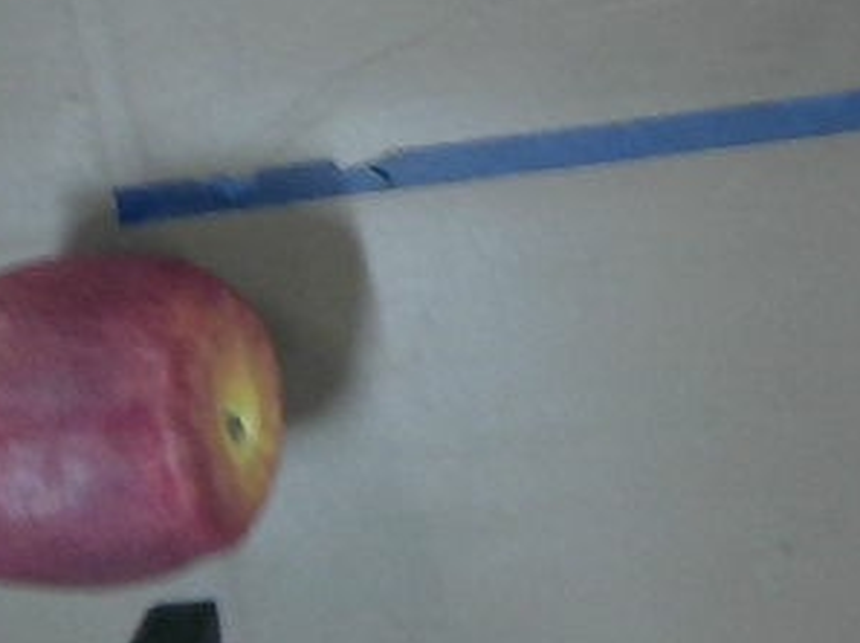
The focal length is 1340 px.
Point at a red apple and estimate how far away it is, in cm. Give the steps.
Pixel: (97, 412)
Endpoints: (98, 259), (98, 583)
Size in pixels = 583 - 259 = 324 px
Physical size: about 7.0 cm
Distance = focal length * physical size / size in pixels = 1340 * 7.0 / 324 = 29.0 cm
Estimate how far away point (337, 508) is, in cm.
35.2
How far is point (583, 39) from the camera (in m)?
0.317
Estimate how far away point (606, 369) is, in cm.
33.5
